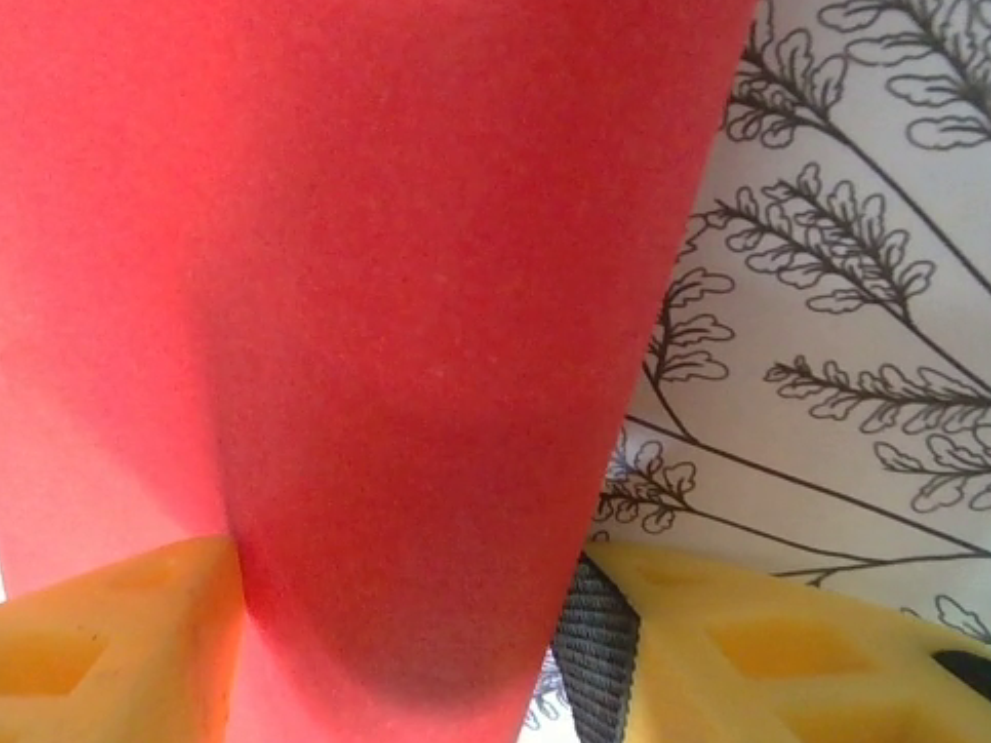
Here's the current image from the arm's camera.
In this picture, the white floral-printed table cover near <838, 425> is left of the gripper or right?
right
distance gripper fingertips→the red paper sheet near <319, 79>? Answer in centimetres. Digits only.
6
